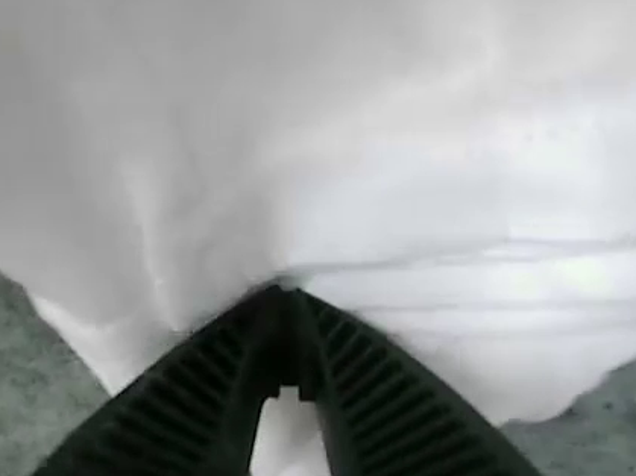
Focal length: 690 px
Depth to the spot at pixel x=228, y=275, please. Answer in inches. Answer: 5.0
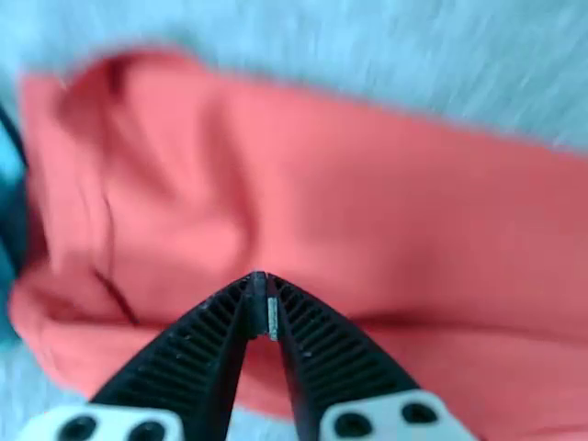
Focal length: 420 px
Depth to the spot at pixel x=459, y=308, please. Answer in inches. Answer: 5.9
